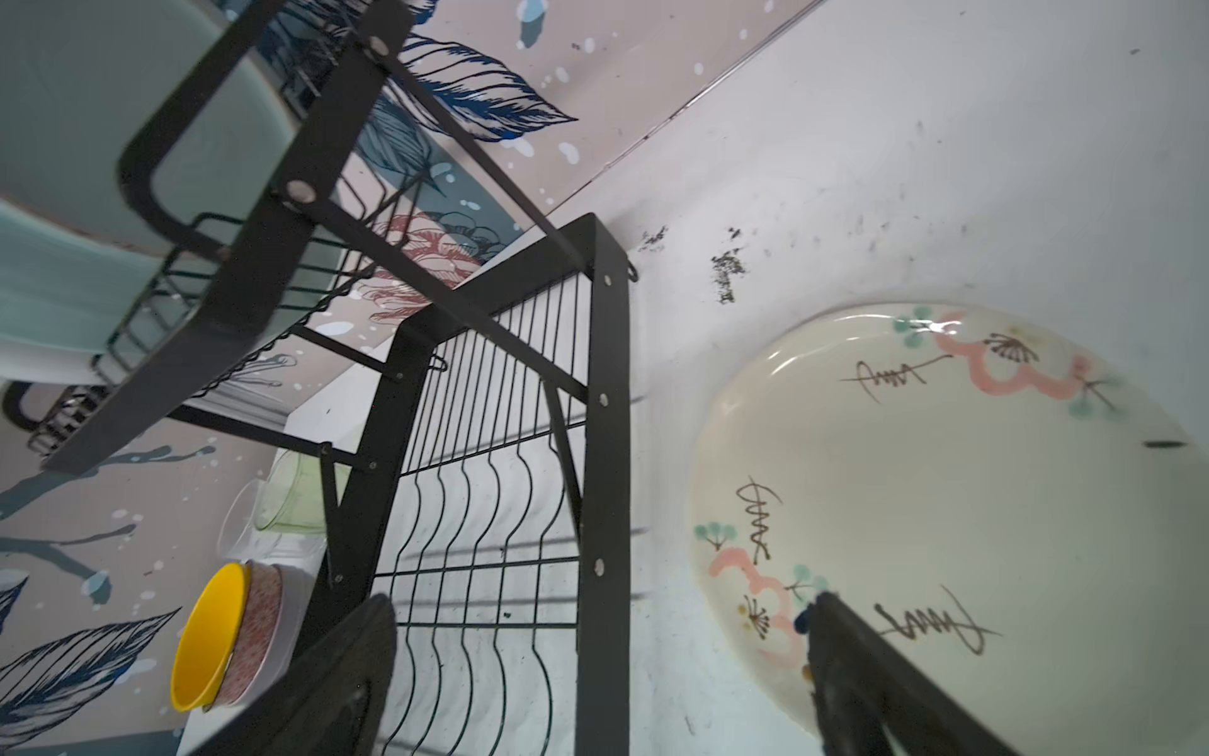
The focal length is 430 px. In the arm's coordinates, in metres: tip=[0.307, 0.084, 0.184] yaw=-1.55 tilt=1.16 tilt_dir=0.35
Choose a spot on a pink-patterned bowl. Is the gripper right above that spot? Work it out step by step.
Pink-patterned bowl: pixel (262, 610)
Where the gripper would land: (802, 641)
Offset right in the picture: about -0.439 m
Offset up in the picture: about 0.034 m
Picture right, in the arm's axes = (cos(yaw), sin(yaw)) = (cos(-1.55), sin(-1.55)) = (0.021, -1.000)
Picture up, in the arm's axes = (-sin(yaw), cos(yaw)) = (1.000, 0.021)
Move = offset right * picture right + offset up * picture up = -0.439 * (0.021, -1.000) + 0.034 * (1.000, 0.021) = (0.025, 0.440) m
Goal = tip + move = (0.307, 0.084) + (0.025, 0.440) = (0.332, 0.524) m
Distance to move = sqrt(0.025^2 + 0.440^2) = 0.441 m
Lined up (within 0.02 m)? 0.441 >= 0.02, so no
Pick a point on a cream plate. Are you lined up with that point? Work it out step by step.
Cream plate: pixel (934, 463)
Where the gripper would land: (802, 641)
Offset right in the picture: about 0.079 m
Offset up in the picture: about 0.065 m
Picture right, in the arm's axes = (cos(yaw), sin(yaw)) = (cos(-1.55), sin(-1.55)) = (0.021, -1.000)
Picture up, in the arm's axes = (-sin(yaw), cos(yaw)) = (1.000, 0.021)
Move = offset right * picture right + offset up * picture up = 0.079 * (0.021, -1.000) + 0.065 * (1.000, 0.021) = (0.067, -0.078) m
Goal = tip + move = (0.307, 0.084) + (0.067, -0.078) = (0.374, 0.006) m
Distance to move = sqrt(0.067^2 + (-0.078)^2) = 0.103 m
Lined up (within 0.02 m)? 0.103 >= 0.02, so no
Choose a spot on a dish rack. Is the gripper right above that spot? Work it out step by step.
Dish rack: pixel (497, 421)
Where the gripper would land: (802, 641)
Offset right in the picture: about -0.220 m
Offset up in the picture: about 0.170 m
Picture right, in the arm's axes = (cos(yaw), sin(yaw)) = (cos(-1.55), sin(-1.55)) = (0.021, -1.000)
Picture up, in the arm's axes = (-sin(yaw), cos(yaw)) = (1.000, 0.021)
Move = offset right * picture right + offset up * picture up = -0.220 * (0.021, -1.000) + 0.170 * (1.000, 0.021) = (0.165, 0.224) m
Goal = tip + move = (0.307, 0.084) + (0.165, 0.224) = (0.472, 0.308) m
Distance to move = sqrt(0.165^2 + 0.224^2) = 0.278 m
Lined up (within 0.02 m)? 0.278 >= 0.02, so no
